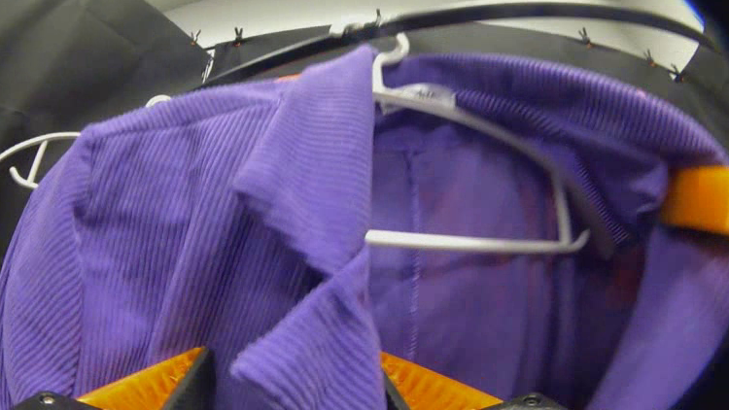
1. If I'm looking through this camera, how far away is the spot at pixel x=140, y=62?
The depth is 0.680 metres.
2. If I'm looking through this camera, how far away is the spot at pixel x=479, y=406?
The depth is 0.084 metres.
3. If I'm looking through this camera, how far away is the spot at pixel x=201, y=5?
The depth is 1.873 metres.
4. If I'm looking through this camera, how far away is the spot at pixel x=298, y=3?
The depth is 1.685 metres.
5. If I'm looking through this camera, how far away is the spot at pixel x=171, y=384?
The depth is 0.086 metres.
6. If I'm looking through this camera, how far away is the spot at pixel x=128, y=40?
The depth is 0.612 metres.
